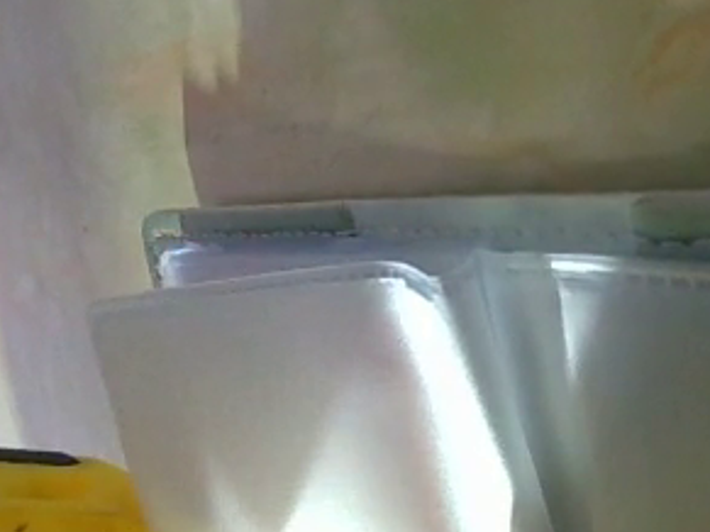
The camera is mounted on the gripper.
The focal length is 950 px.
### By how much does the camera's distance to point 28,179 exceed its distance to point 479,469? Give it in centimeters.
Just about 15.6 cm.

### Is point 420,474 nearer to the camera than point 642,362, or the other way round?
That would be point 642,362.

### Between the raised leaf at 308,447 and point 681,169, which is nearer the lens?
Going with point 681,169.

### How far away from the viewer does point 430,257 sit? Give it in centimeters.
About 9.2 cm.

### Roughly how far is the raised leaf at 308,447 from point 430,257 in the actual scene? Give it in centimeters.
Close to 2.8 cm.

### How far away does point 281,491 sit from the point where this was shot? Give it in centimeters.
I'd say 11.1 cm.

